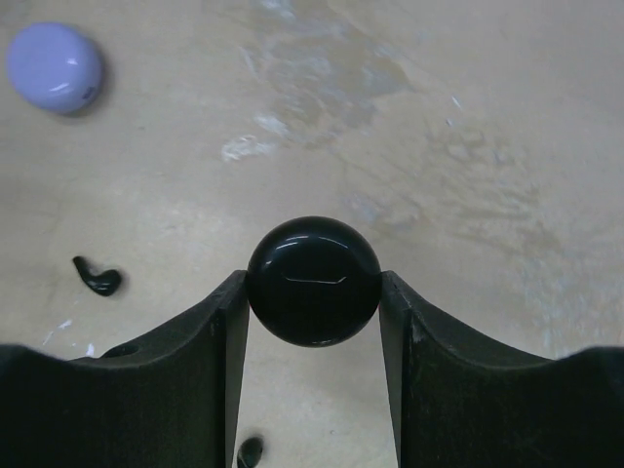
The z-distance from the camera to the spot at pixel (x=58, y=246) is 9.0 in.
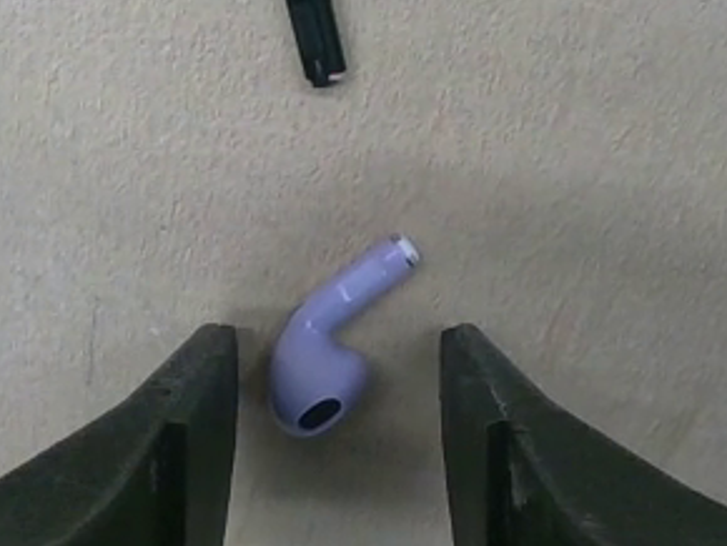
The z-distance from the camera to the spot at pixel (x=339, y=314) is 5.9 in.
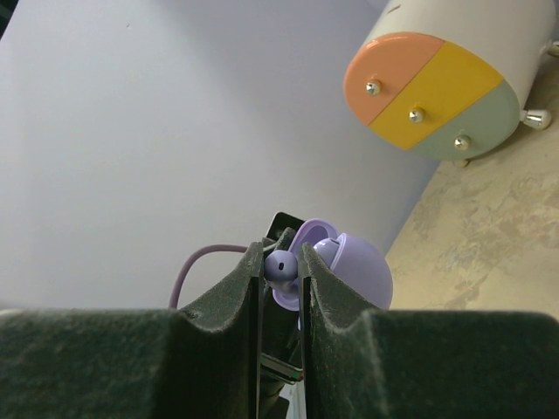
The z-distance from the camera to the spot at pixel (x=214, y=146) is 28.0 in.
